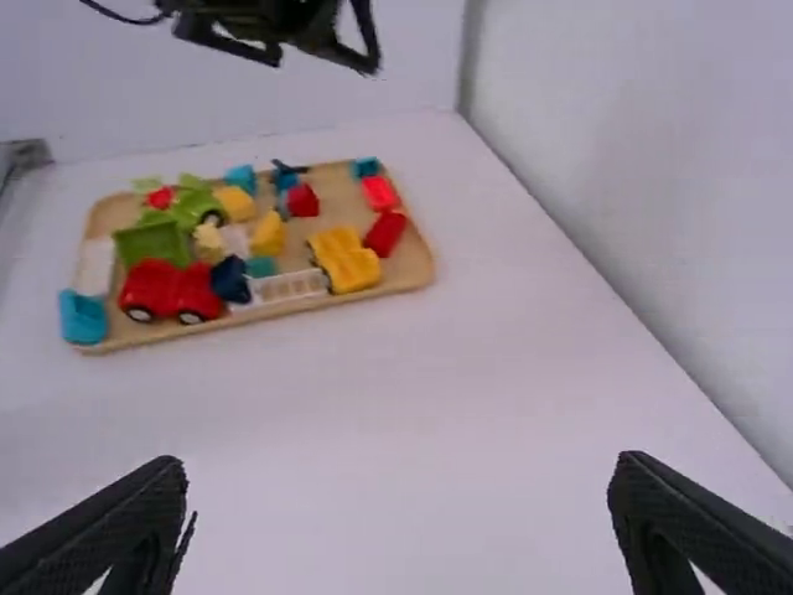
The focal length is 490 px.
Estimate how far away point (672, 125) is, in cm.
45.0
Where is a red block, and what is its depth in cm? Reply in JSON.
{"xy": [389, 226], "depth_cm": 56.9}
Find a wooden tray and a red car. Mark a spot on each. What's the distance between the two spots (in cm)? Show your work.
Wooden tray: pixel (409, 269), depth: about 54.5 cm
Red car: pixel (161, 290), depth: about 46.5 cm
Offset across the image: about 24.1 cm
Depth offset = 54.5 - 46.5 = 8.0 cm
Distance = sqrt(offset across the image^2 + depth offset^2) = sqrt(24.1^2 + 8.0^2) = 25.4 cm
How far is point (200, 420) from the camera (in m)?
0.410
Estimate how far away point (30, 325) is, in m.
0.479
